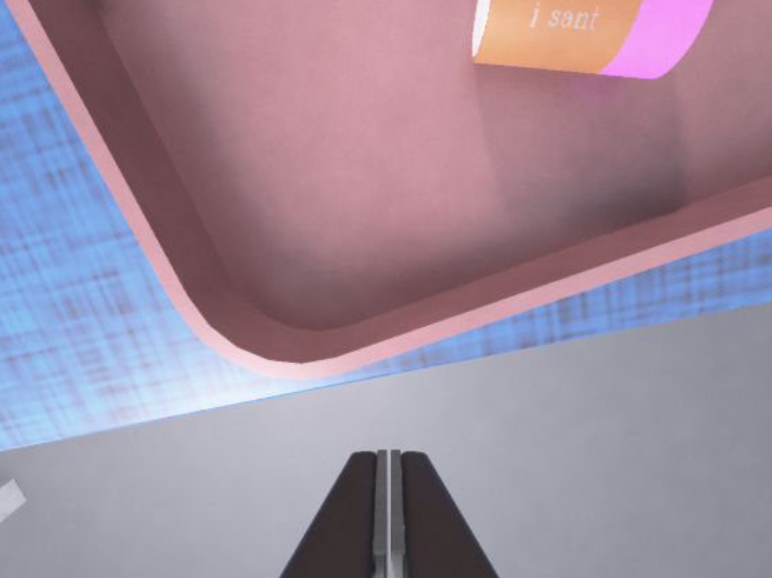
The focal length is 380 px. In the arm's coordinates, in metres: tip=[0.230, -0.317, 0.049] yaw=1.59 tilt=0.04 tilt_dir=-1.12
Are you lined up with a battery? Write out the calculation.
Battery: pixel (591, 18)
Spot straight below the gripper: (395, 332)
Gap right in the picture ≈ 0.056 m
Gap up in the picture ≈ 0.110 m
Picture right, in the arm's axes = (cos(yaw), sin(yaw)) = (cos(1.59), sin(1.59)) = (-0.019, 1.000)
Picture up, in the arm's axes = (-sin(yaw), cos(yaw)) = (-1.000, -0.019)
Move = gap right * picture right + gap up * picture up = 0.056 * (-0.019, 1.000) + 0.110 * (-1.000, -0.019) = (-0.111, 0.054) m
Goal = tip + move = (0.230, -0.317) + (-0.111, 0.054) = (0.119, -0.263) m
Length of the move = sqrt((-0.111)^2 + 0.054^2) = 0.123 m
Lined up (within 0.02 m)? 0.123 >= 0.02, so no
